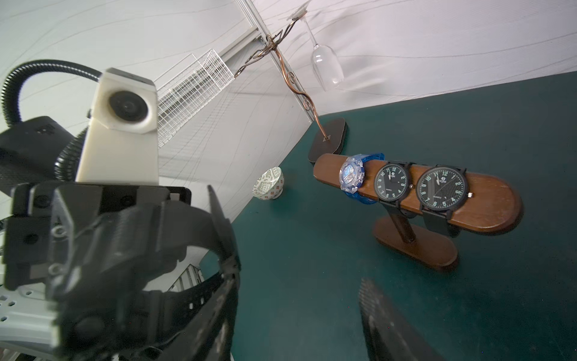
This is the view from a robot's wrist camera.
Query: Camera's-eye view: which sideways move, right or left, would carry the gripper clear of the black analog watch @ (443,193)?
Result: left
Query: Which sideways direction, left or right, would not bring the gripper nearer to the black analog watch as the camera sees it?
Result: left
